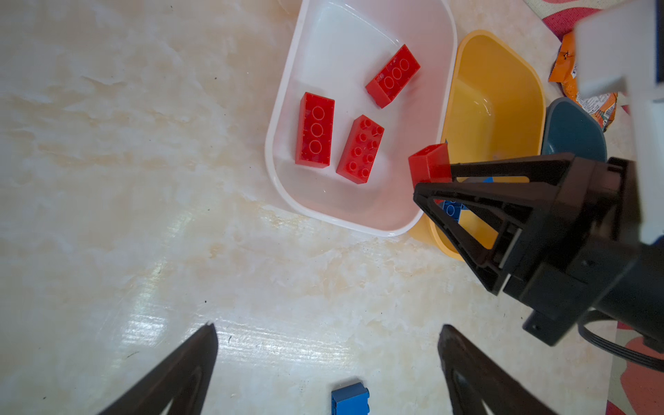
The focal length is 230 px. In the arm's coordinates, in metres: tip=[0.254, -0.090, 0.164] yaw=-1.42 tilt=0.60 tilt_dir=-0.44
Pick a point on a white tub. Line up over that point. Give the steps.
White tub: at (349, 35)
Spot straight below the gripper: (270, 260)
Gap right in the picture ≈ 0.088 m
Gap up in the picture ≈ 0.238 m
Picture right, in the arm's axes = (cos(yaw), sin(yaw)) = (cos(-1.42), sin(-1.42)) = (0.150, -0.989)
Picture up, in the arm's axes = (-sin(yaw), cos(yaw)) = (0.989, 0.150)
Move = gap right × picture right + gap up × picture up = 0.088 × (0.150, -0.989) + 0.238 × (0.989, 0.150) = (0.249, -0.051) m
New position = tip + move = (0.254, -0.090) + (0.249, -0.051) = (0.503, -0.141) m
Length of the move = √(0.249² + (-0.051)²) = 0.254 m
Lined up already (within 0.02 m)? 0.254 ≥ 0.02, so no
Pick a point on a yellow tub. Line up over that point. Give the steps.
Yellow tub: at (496, 107)
Spot straight below the gripper: (270, 260)
Gap right in the picture ≈ 0.326 m
Gap up in the picture ≈ 0.189 m
Picture right, in the arm's axes = (cos(yaw), sin(yaw)) = (cos(-1.42), sin(-1.42)) = (0.150, -0.989)
Picture up, in the arm's axes = (-sin(yaw), cos(yaw)) = (0.989, 0.150)
Move = gap right × picture right + gap up × picture up = 0.326 × (0.150, -0.989) + 0.189 × (0.989, 0.150) = (0.236, -0.294) m
New position = tip + move = (0.254, -0.090) + (0.236, -0.294) = (0.490, -0.384) m
Length of the move = √(0.236² + (-0.294)²) = 0.377 m
Lined up already (within 0.02 m)? 0.377 ≥ 0.02, so no
